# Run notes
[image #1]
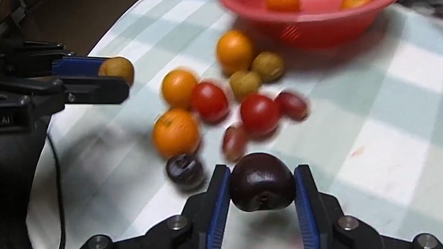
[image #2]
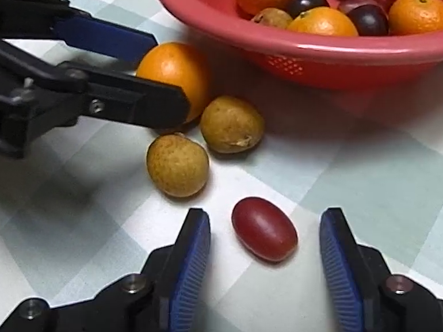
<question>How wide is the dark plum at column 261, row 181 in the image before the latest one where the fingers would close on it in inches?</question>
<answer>I'd estimate 1.1 inches.</answer>
